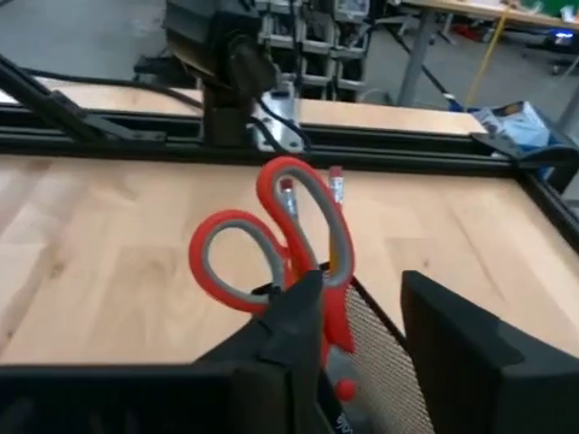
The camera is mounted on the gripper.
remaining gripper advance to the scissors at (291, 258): 6 centimetres
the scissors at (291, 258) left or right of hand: Left
